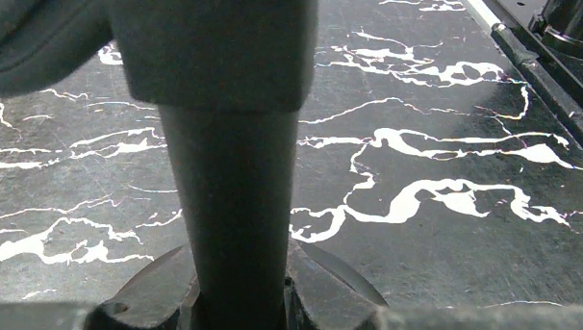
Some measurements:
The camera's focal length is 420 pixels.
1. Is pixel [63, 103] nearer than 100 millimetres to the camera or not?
no
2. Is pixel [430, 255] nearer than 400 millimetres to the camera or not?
yes
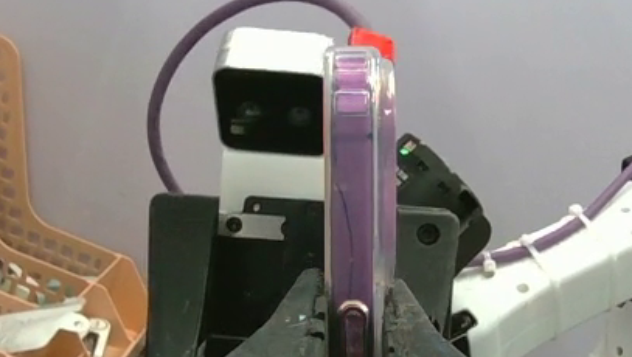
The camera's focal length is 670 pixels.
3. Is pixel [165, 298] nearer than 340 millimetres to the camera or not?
yes
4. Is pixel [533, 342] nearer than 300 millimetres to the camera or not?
no
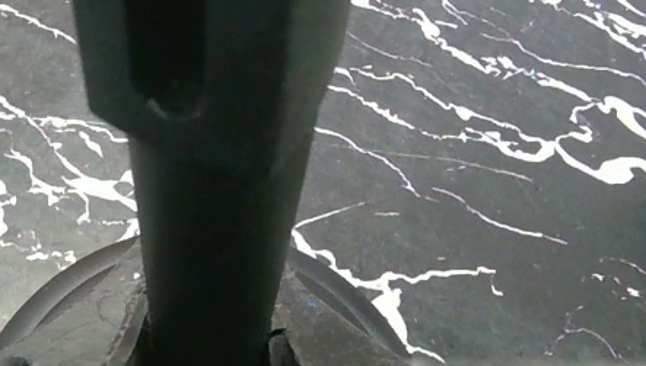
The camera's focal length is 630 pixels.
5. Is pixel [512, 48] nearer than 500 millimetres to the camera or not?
yes
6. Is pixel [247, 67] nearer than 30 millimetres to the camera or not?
no
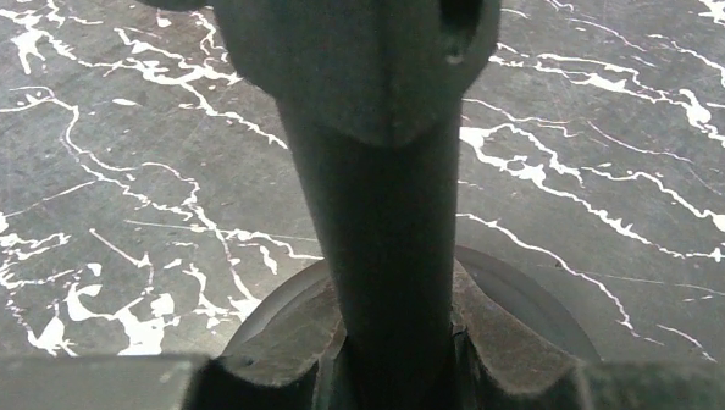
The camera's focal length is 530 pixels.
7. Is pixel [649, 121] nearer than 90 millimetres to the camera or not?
no
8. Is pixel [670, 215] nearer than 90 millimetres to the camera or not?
no
